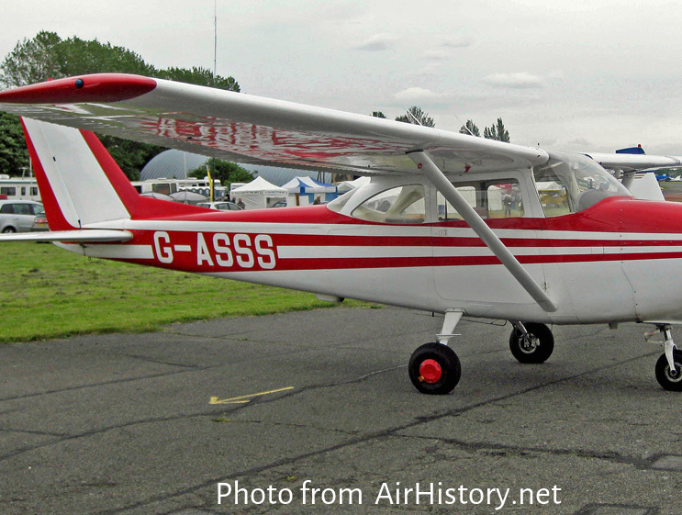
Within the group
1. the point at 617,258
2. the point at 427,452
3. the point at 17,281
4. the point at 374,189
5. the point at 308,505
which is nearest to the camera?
the point at 308,505

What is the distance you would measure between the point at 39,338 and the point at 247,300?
4381 mm

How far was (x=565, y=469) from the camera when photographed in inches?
193

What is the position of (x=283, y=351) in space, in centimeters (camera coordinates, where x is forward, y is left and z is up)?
(957, 67, -109)

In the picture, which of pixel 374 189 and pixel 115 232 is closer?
pixel 374 189

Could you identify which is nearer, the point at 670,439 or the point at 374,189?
the point at 670,439

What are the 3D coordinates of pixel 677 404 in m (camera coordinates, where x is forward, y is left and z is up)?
(6.48, -2.73, -1.19)

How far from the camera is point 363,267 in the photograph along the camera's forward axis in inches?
322

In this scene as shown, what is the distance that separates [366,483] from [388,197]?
3.85 meters

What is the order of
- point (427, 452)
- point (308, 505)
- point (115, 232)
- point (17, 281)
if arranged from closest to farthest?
point (308, 505), point (427, 452), point (115, 232), point (17, 281)

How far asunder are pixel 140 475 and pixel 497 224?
3928 millimetres

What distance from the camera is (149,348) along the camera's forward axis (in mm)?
9827

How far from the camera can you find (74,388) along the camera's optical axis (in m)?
7.69

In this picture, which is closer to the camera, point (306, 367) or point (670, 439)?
point (670, 439)

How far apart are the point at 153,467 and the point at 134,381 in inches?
113

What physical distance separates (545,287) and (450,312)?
95 cm

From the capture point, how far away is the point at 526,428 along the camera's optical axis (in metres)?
5.92

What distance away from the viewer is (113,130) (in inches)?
246

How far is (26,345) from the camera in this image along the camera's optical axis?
10.1m

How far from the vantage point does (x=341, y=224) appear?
831 cm

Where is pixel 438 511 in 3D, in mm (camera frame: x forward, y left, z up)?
(4255, -508, -1320)

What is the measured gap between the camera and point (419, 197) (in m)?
7.90

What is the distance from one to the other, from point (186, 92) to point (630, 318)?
4.27 metres
